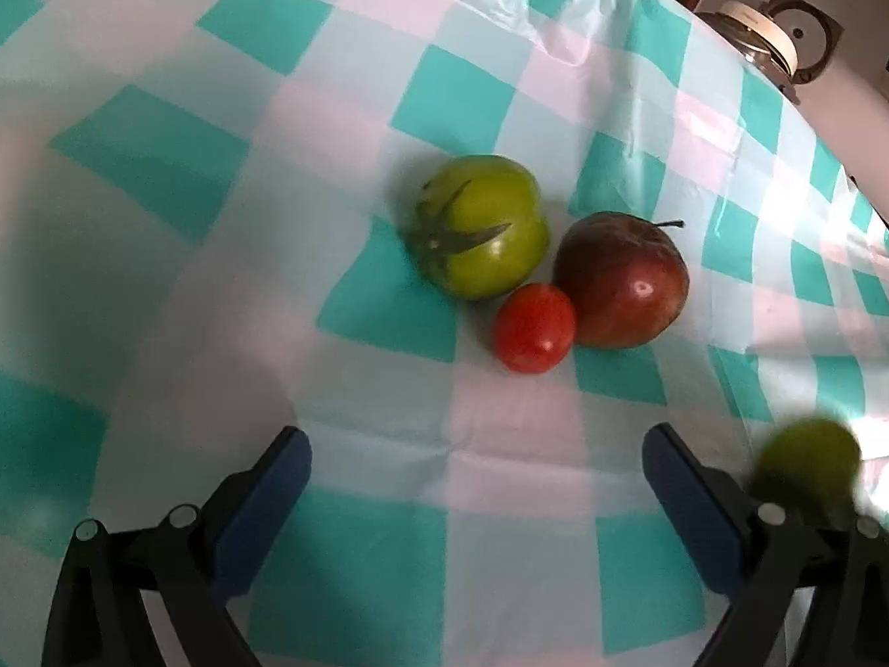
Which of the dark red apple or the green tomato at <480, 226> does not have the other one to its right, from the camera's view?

the dark red apple

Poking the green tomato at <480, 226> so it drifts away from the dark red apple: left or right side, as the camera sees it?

right

